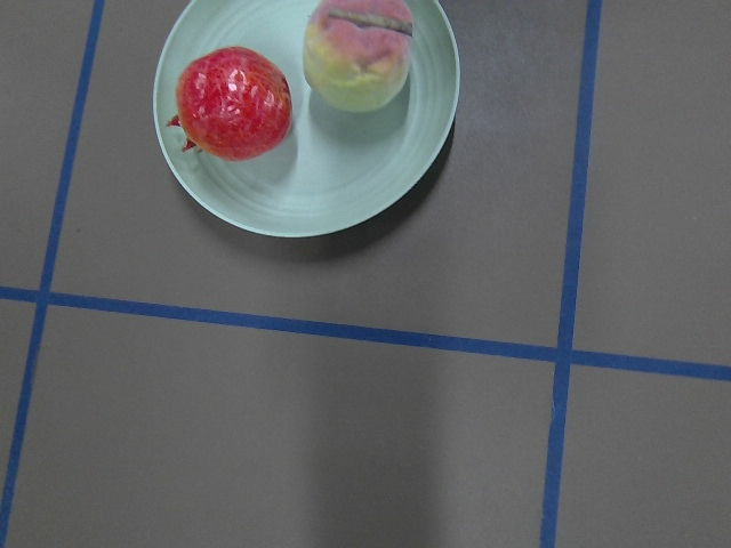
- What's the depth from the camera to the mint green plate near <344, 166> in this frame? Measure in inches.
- ~15.6 inches
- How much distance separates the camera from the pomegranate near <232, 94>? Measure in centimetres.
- ~34.1 centimetres
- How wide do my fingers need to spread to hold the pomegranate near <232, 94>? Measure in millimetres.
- ~77 millimetres
